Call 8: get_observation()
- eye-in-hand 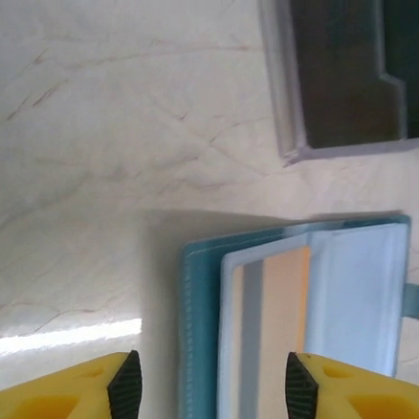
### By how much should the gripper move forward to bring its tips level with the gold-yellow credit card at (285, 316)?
about 6.2 cm

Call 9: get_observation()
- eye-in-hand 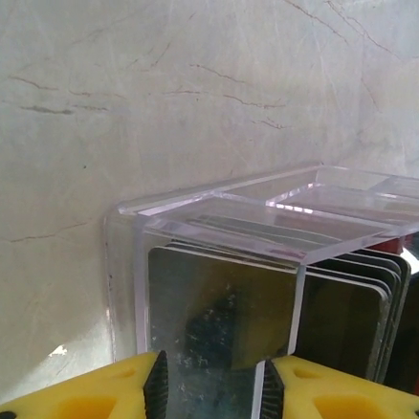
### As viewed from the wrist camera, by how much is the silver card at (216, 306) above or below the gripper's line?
up: 1.8 cm

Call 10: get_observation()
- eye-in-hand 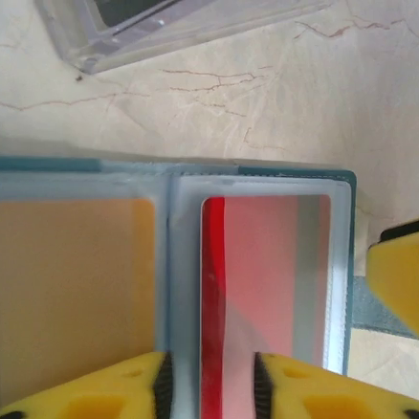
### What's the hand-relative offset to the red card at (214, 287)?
right: 0.0 cm; up: 1.4 cm; forward: 1.7 cm

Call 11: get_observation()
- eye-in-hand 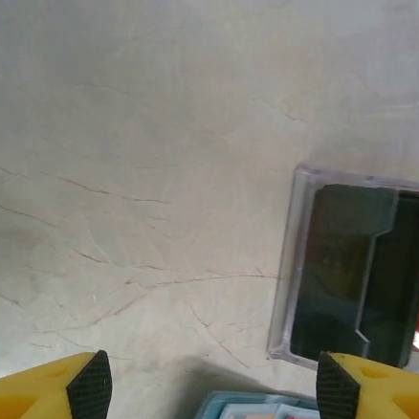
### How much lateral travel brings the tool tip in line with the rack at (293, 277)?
right: 4.4 cm

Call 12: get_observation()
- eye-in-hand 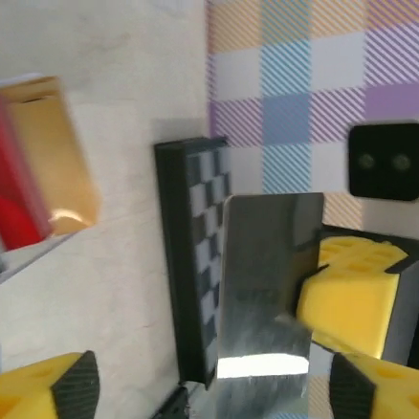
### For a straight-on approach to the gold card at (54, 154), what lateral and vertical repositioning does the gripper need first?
left: 9.5 cm; up: 1.4 cm

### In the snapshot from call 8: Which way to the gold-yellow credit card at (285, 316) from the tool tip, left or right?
right

